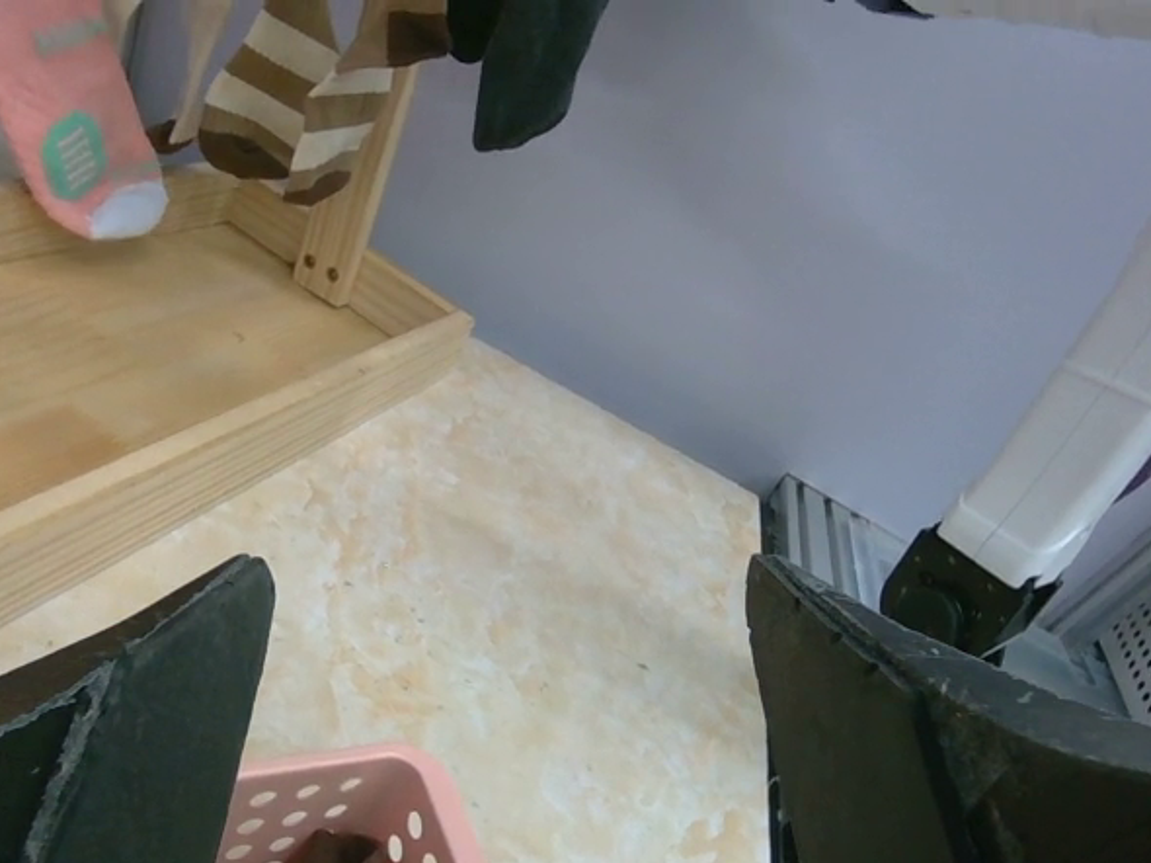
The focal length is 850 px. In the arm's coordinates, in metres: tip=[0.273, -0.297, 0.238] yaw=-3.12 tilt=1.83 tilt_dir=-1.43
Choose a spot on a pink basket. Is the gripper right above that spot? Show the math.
Pink basket: pixel (350, 809)
Going straight down, the gripper lands: below the picture
Error right in the picture ≈ 0.011 m
Error up in the picture ≈ 0.062 m
Picture right, in the arm's axes = (cos(yaw), sin(yaw)) = (cos(-3.12), sin(-3.12)) = (-1.000, -0.022)
Picture up, in the arm's axes = (-sin(yaw), cos(yaw)) = (0.022, -1.000)
Move = error right · picture right + error up · picture up = 0.011 · (-1.000, -0.022) + 0.062 · (0.022, -1.000) = (-0.010, -0.062) m
Target = tip + move = (0.273, -0.297) + (-0.010, -0.062) = (0.263, -0.359) m
Length of the move = √((-0.010)² + (-0.062)²) = 0.063 m
Lined up (within 0.02 m)? 0.063 ≥ 0.02, so no
